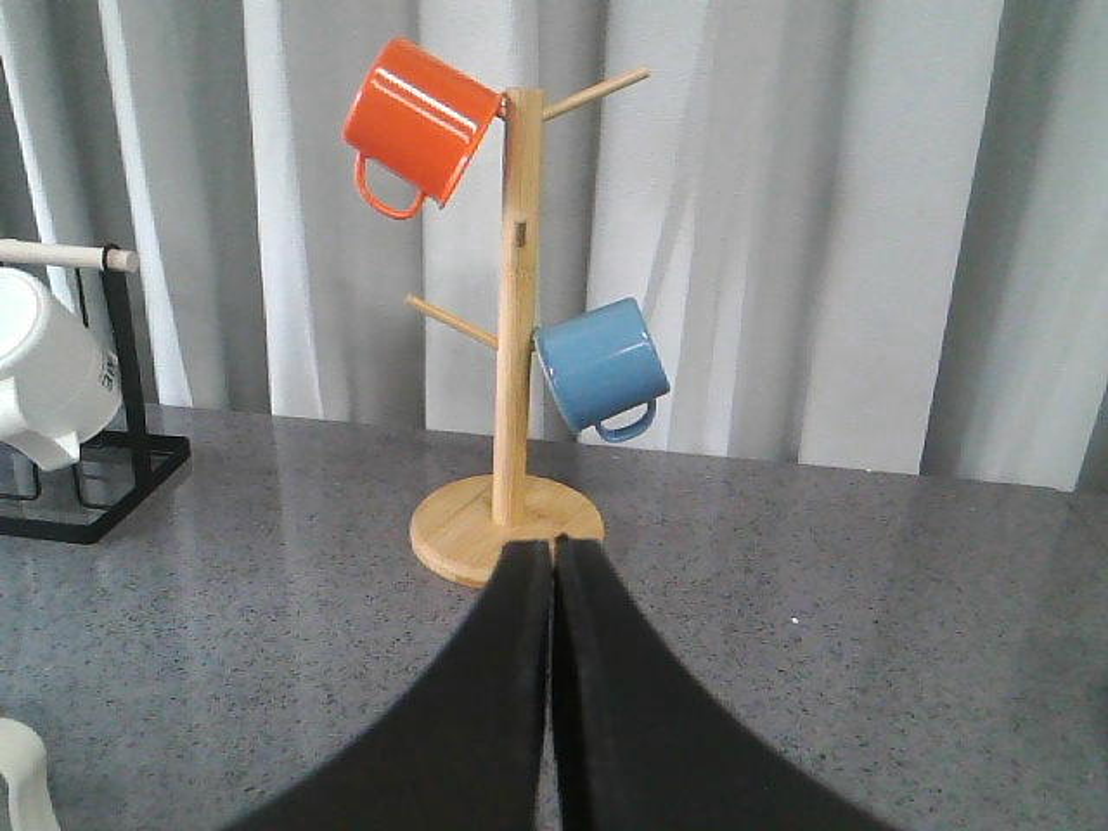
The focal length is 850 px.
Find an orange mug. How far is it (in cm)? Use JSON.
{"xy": [421, 116], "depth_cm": 45.3}
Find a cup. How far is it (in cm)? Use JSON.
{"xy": [59, 380], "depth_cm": 51.1}
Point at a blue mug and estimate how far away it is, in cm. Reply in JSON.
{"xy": [598, 359], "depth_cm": 50.4}
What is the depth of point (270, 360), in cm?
73.2
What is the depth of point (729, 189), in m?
0.618
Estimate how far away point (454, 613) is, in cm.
50.2
